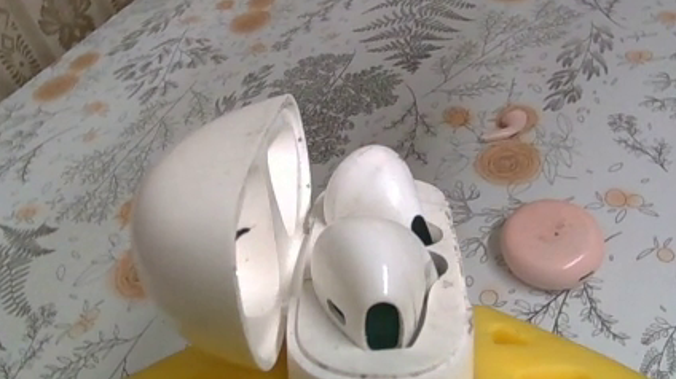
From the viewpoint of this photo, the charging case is 2.4 inches away.
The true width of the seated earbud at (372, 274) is 0.5 inches.
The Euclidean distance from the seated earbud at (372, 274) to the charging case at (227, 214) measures 0.6 inches.
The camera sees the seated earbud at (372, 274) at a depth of 2.5 inches.
